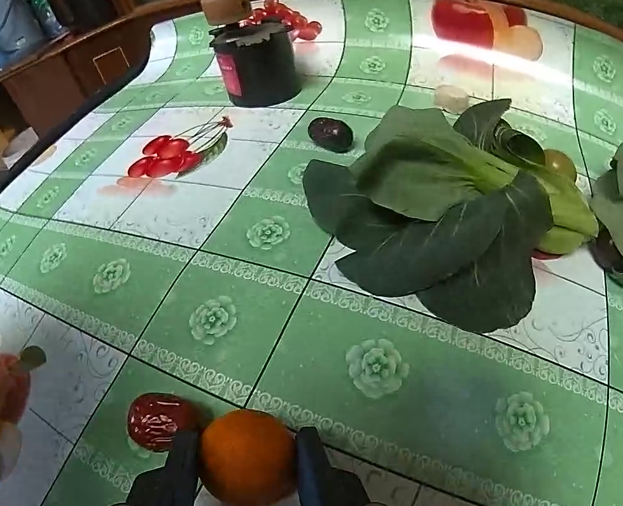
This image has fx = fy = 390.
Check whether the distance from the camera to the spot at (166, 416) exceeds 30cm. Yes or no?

no

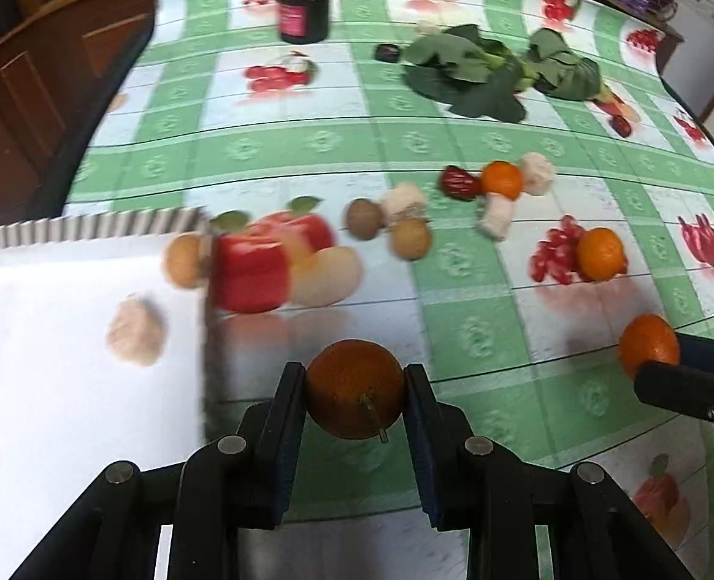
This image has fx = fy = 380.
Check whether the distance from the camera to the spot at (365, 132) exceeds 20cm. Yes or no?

yes

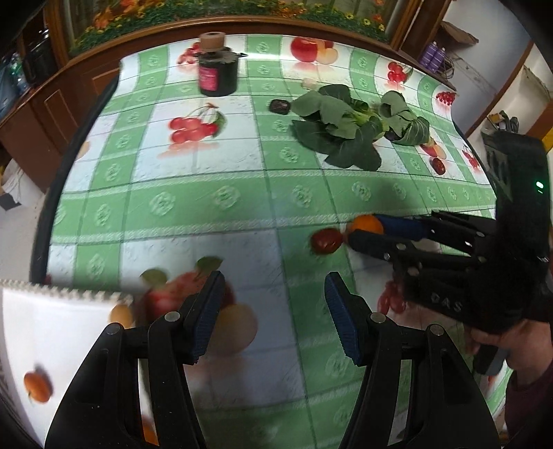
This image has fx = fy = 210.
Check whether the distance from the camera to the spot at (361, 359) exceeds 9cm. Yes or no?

no

